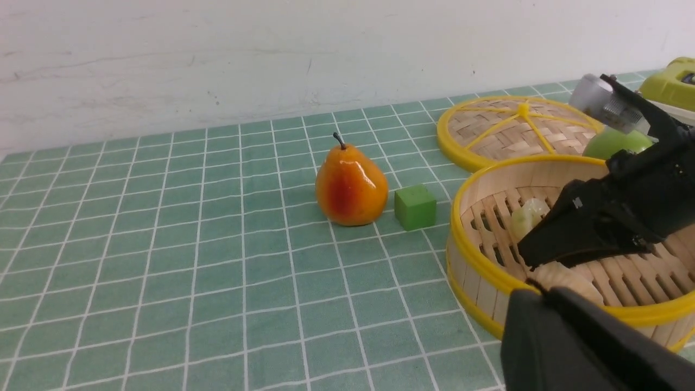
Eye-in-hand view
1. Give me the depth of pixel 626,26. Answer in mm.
Pixel 626,26 sits about 852 millimetres away.
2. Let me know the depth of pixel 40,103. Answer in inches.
27.9 inches.
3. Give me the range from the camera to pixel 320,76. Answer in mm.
775 millimetres.
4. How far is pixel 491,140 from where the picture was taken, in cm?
Depth: 63.9 centimetres.
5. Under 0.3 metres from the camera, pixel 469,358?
No.
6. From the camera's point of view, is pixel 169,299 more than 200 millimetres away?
Yes.
